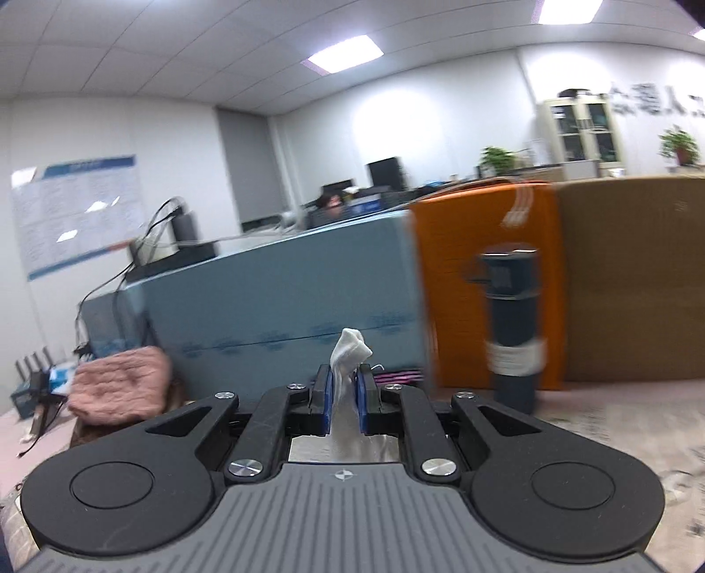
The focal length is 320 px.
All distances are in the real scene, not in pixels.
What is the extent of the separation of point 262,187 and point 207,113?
117.7cm

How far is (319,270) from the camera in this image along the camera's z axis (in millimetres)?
430

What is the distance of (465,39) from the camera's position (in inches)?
98.89

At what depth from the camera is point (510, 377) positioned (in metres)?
0.340

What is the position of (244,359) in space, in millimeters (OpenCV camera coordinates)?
(-152, 104, 496)

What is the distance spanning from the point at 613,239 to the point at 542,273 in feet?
0.360

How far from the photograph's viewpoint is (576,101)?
7.544 feet

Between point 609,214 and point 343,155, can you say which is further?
point 343,155

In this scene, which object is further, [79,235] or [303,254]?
[79,235]

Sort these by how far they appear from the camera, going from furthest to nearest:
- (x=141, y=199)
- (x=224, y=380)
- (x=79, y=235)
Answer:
(x=141, y=199) > (x=79, y=235) > (x=224, y=380)

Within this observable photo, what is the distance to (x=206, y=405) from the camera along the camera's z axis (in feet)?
0.270

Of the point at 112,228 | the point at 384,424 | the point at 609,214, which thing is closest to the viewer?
the point at 384,424

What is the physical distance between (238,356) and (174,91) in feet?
10.337

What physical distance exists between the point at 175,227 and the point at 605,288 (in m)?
0.685

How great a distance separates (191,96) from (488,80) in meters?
3.279

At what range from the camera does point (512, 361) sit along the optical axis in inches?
13.18

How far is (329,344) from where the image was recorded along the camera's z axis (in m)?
0.455

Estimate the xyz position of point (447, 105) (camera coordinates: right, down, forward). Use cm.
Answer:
(124.1, -219.2, 324.8)

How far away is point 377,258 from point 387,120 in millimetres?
3811

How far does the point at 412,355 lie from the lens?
433 mm

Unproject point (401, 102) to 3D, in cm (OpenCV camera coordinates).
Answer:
(71.9, -229.5, 344.7)

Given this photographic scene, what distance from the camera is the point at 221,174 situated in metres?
3.219

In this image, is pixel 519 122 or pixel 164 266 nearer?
pixel 164 266
